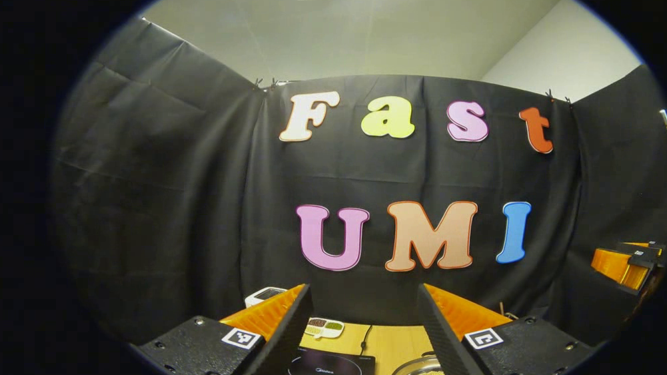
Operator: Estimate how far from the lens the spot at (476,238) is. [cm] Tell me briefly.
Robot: About 61.1 centimeters from the camera.
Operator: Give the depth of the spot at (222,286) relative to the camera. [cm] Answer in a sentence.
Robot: The spot at (222,286) sits about 69.8 centimeters away.
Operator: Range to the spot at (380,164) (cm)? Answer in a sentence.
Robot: The spot at (380,164) sits about 76.9 centimeters away.
